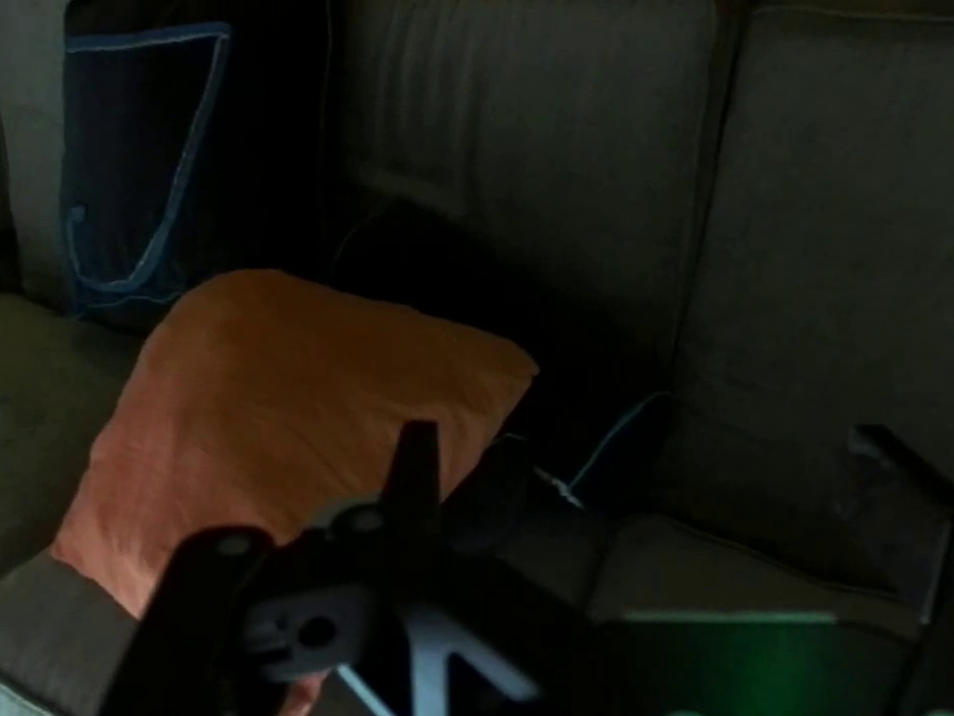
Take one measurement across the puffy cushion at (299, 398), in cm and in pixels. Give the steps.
Actual span ≈ 42.2 cm
Endpoints: (81, 485), (476, 329)
Span in pixels = √((476 − 81)² + (485 − 329)²) = 425 px
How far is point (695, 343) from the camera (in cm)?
82.2
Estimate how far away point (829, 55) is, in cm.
71.2
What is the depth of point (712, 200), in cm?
78.4
